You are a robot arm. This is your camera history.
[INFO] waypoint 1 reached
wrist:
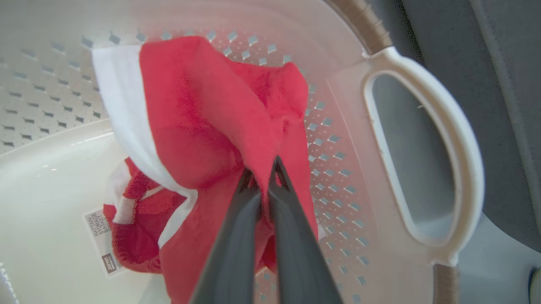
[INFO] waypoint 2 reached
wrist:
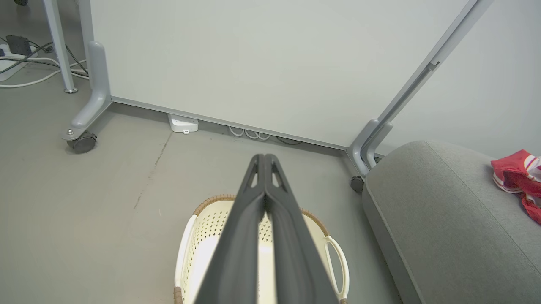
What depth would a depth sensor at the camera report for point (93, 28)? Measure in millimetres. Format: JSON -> {"answer_mm": 522}
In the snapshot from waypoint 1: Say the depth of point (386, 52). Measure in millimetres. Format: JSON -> {"answer_mm": 86}
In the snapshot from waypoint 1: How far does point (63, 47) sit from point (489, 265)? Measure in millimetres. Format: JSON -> {"answer_mm": 626}
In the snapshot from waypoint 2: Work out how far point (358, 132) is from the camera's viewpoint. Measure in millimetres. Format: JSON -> {"answer_mm": 853}
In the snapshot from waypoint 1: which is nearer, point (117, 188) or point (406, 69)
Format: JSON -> {"answer": "point (406, 69)"}
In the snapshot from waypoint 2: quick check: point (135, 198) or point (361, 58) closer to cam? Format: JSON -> {"answer": "point (135, 198)"}
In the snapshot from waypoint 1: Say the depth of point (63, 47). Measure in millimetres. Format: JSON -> {"answer_mm": 95}
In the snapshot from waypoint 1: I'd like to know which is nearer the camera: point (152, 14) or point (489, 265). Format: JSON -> {"answer": "point (152, 14)"}
